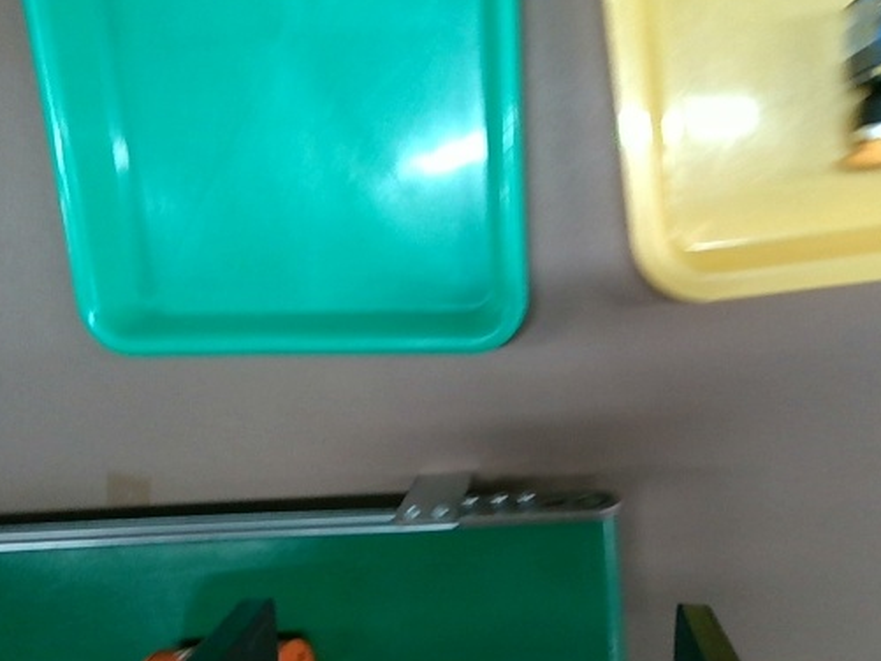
Moving straight along its axis, the tool tip reaches the level of the green tray located at (275, 143) after 9 inches.
Measured from the fingertips, the yellow tray located at (732, 211) is 11 inches away.
The conveyor belt located at (454, 651) lies at roughly 14 inches from the camera.
